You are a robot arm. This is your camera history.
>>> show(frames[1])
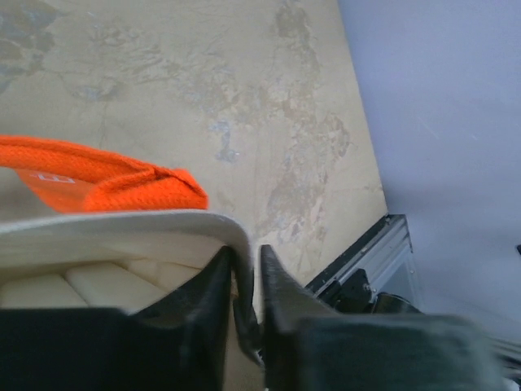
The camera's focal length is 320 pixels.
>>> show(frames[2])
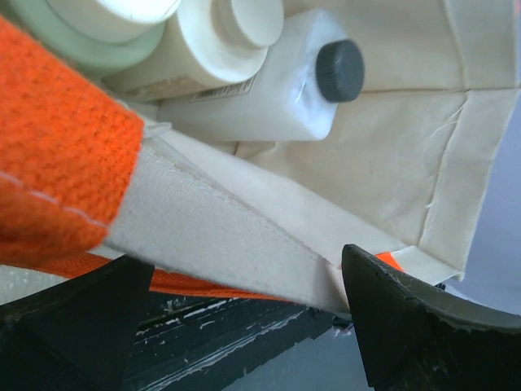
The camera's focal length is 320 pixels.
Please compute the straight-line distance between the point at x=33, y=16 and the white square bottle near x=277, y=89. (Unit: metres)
approximately 0.115 metres
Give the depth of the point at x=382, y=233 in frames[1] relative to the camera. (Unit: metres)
approximately 0.675 metres
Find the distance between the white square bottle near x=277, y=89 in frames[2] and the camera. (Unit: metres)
approximately 0.183 metres
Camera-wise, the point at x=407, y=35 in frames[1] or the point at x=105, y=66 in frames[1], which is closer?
the point at x=105, y=66 in frames[1]
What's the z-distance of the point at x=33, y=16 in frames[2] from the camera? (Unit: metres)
approximately 0.123 metres
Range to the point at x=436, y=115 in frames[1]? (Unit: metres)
approximately 0.589 metres
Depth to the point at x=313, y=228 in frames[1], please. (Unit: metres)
approximately 0.536 metres
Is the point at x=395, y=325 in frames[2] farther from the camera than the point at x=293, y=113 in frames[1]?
no
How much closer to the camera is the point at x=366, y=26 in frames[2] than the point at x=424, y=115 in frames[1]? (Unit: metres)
0.399 metres
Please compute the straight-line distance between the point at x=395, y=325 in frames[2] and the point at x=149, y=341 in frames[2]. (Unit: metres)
approximately 0.284 metres
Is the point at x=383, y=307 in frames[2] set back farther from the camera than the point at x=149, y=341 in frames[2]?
no
